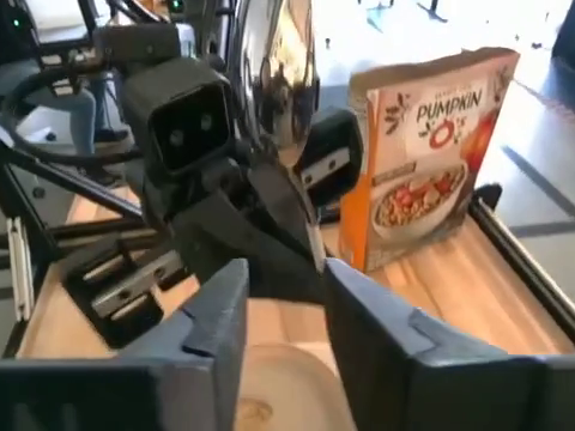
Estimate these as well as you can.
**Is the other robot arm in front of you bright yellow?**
No, the other robot arm in front of you is black.

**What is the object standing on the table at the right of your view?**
A cereal box

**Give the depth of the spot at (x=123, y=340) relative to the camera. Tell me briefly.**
Close to 7.6 in.

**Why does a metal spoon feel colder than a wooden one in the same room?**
Metal conducts heat away from your hand faster than wood does.

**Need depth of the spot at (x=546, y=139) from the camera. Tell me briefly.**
About 97.4 in from the camera.

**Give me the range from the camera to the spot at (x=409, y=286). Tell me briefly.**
Maybe 23.1 in.

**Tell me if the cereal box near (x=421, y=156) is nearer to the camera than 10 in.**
no

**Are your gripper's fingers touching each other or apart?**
Apart

